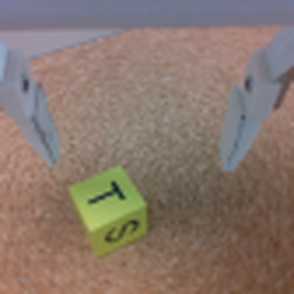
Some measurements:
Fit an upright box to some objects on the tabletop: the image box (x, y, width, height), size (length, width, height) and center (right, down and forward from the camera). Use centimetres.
1. yellow letter cube: [70, 168, 77, 88]; [3.6, 3.4, 3.5]; [-2.3, 4.1, 22.6] cm

